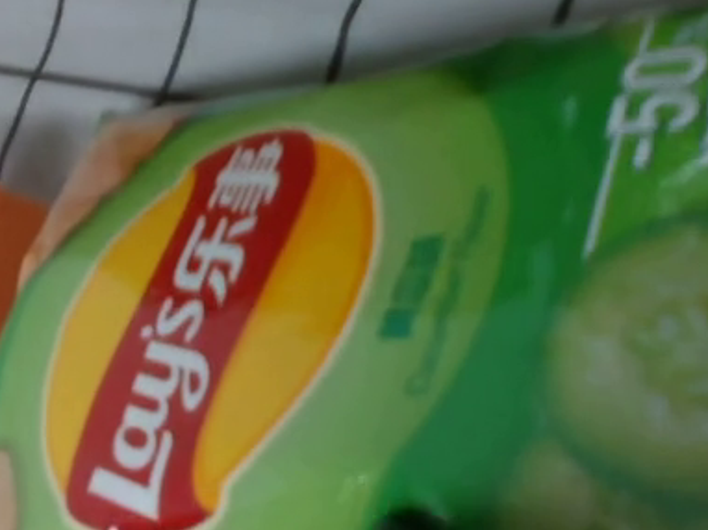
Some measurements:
[INFO] nearer the camera, pixel (132,215) or pixel (549,262): Pixel (549,262).
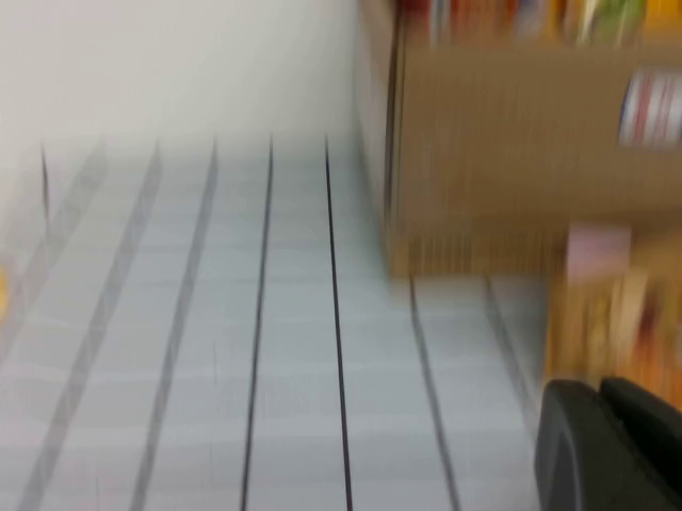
[INFO] nearer the camera, pixel (141,70) or pixel (394,368): Pixel (394,368).
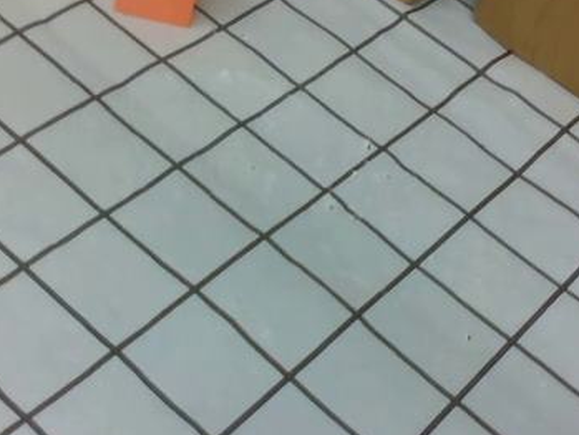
[INFO] nearer the camera, pixel (35,0) or pixel (311,354): Pixel (311,354).
